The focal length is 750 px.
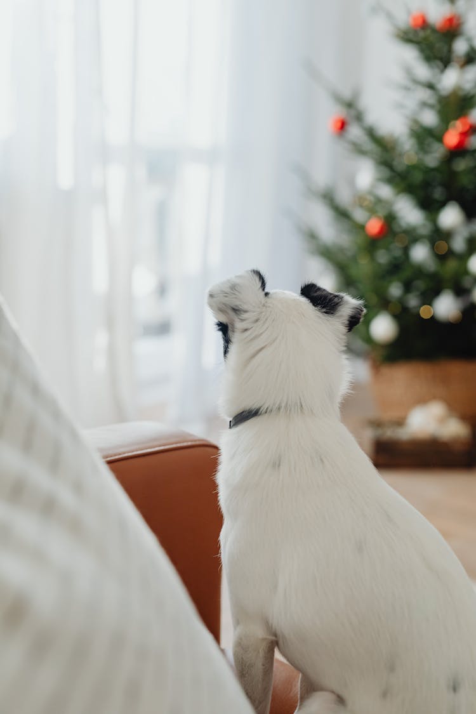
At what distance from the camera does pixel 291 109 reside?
3.85 metres

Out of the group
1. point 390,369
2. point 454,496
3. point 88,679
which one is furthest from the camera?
point 390,369

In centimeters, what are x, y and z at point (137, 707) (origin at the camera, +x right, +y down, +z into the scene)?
(-6, 21, 45)

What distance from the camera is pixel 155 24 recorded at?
310cm

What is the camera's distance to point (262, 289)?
105 cm

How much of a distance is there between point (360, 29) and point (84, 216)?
7.92 feet

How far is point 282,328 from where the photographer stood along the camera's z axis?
1.02 m

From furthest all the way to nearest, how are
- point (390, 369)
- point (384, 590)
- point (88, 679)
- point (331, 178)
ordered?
point (331, 178) → point (390, 369) → point (384, 590) → point (88, 679)

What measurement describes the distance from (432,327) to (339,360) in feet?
7.50

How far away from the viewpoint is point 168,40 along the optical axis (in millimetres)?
3164

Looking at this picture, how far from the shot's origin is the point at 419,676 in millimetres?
792

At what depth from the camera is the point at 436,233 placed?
316 centimetres

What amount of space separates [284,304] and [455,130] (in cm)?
220

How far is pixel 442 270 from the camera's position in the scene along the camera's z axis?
3043 millimetres

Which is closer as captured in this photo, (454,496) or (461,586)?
(461,586)

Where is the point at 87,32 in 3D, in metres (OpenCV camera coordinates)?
(-0.53, -1.14, 2.65)

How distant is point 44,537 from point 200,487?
651 mm

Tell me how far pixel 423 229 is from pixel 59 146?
1.52 meters

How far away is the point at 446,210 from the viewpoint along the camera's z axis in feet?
9.83

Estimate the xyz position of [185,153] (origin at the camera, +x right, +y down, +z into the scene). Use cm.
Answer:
(-23, -88, 327)

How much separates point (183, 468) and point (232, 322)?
23 centimetres

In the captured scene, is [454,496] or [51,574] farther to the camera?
[454,496]

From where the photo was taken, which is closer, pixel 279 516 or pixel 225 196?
pixel 279 516
